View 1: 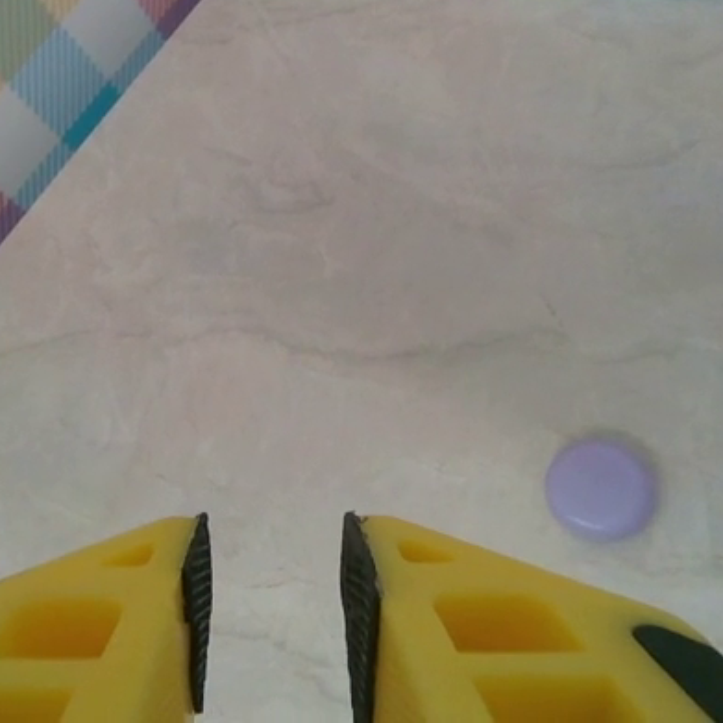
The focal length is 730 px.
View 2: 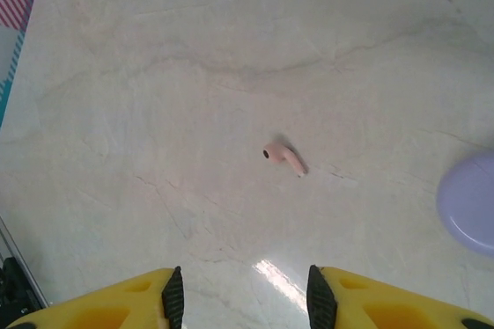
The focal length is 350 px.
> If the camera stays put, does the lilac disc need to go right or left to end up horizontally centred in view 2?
left
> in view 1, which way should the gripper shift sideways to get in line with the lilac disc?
right
